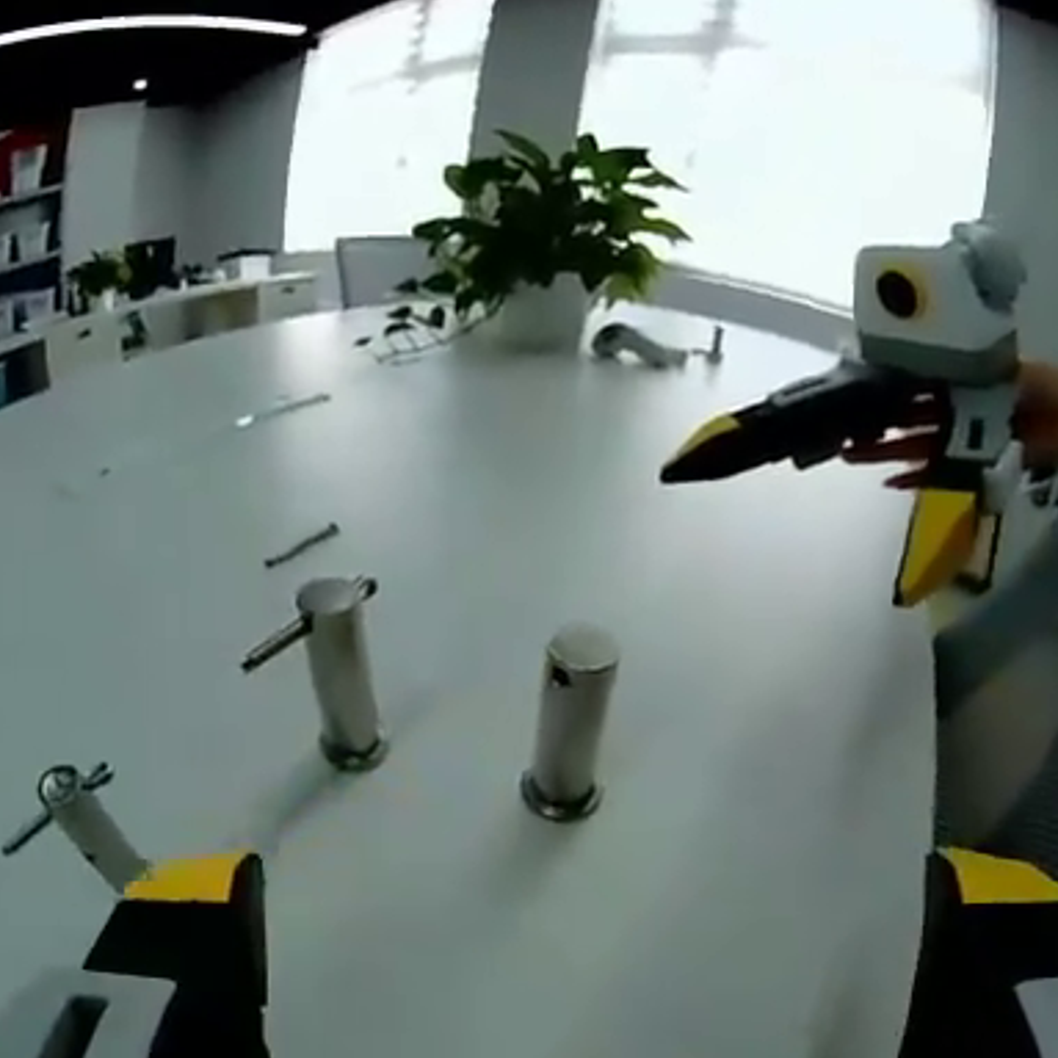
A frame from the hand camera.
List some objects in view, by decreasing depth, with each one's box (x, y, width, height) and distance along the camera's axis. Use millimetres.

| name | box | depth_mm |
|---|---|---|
| white cabinet | [257, 273, 61, 50] | 2540 |
| gray mesh chair | [334, 235, 94, 74] | 1399 |
| green potted plant | [384, 130, 304, 221] | 731 |
| metal cylinder pin | [519, 624, 100, 199] | 177 |
| metal cylinder pin | [296, 577, 91, 194] | 153 |

